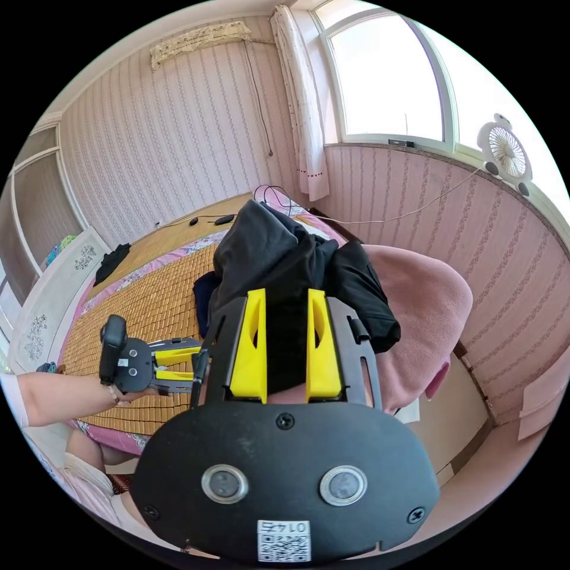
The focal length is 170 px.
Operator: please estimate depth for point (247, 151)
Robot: about 141.3 centimeters
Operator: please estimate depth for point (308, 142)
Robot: about 112.5 centimeters
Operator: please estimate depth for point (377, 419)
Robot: about 4.0 centimeters
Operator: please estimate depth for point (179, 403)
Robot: about 26.7 centimeters
